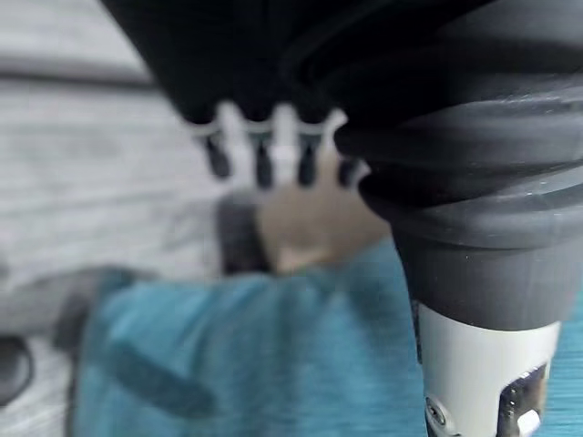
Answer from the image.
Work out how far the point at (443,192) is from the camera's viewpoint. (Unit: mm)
About 66 millimeters from the camera.
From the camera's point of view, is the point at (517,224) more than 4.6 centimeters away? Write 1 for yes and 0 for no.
1
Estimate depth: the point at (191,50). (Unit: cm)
I'd say 8.1 centimeters.
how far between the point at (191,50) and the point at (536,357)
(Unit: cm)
Approximately 13.7 centimeters.
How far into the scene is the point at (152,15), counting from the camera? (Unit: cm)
The point at (152,15) sits about 6.8 centimeters away.
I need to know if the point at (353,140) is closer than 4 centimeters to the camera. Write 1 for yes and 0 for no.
0
